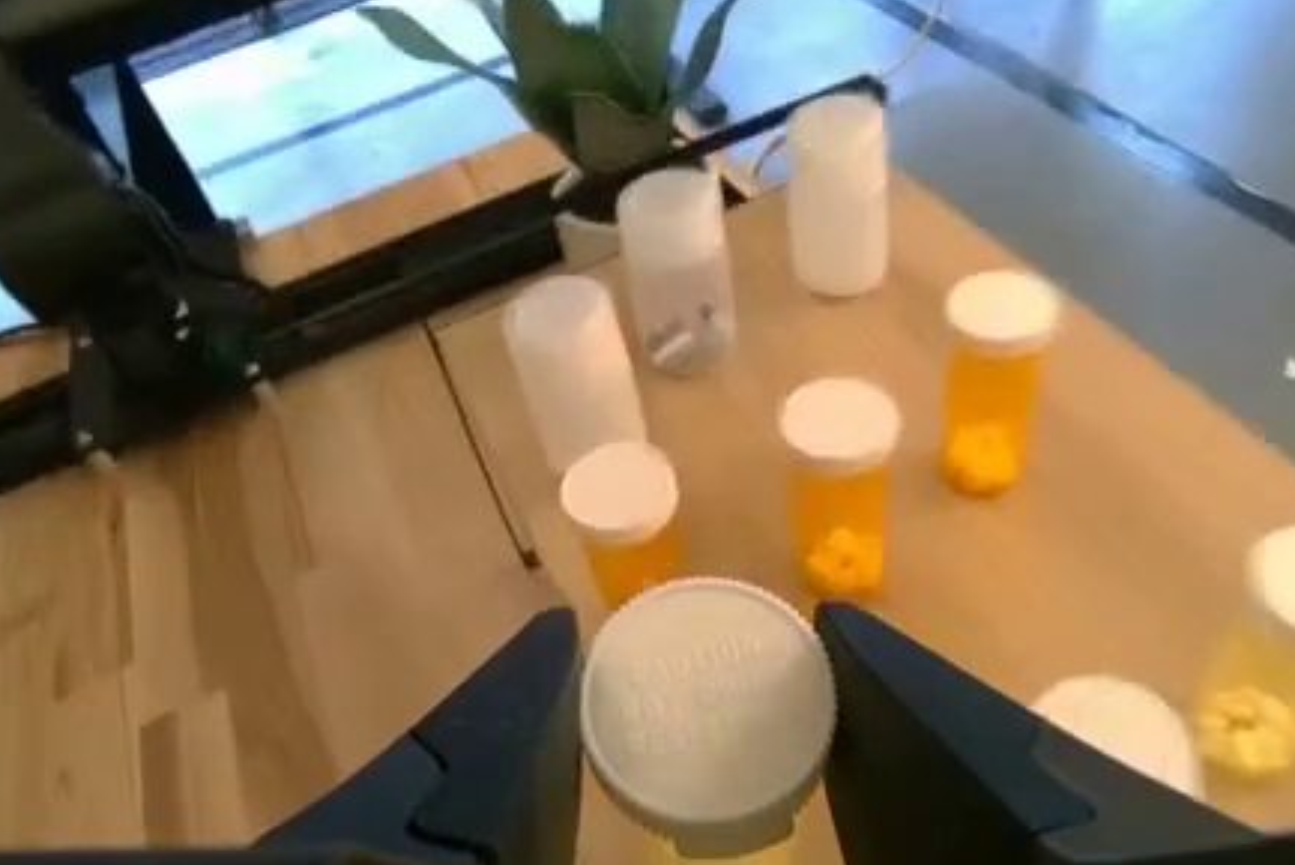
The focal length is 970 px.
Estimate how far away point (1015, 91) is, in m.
2.192
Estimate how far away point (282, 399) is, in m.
0.603
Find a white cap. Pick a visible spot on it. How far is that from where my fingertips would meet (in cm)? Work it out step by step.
Where the fingertips would meet: at (708, 647), depth ≈ 10.9 cm
White cap: at (704, 674), depth ≈ 9.7 cm
Ahead = object depth - fingertip depth = 9.7 - 10.9 = -1.2 cm
Right of the fingertips ≈ -0.1 cm
Down from the fingertips ≈ 0.1 cm
Distance = sqrt(ahead^2 + right^2 + down^2) = sqrt((-1.2)^2 + (-0.1)^2 + 0.1^2) = 1.2 cm
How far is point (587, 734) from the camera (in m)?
0.095
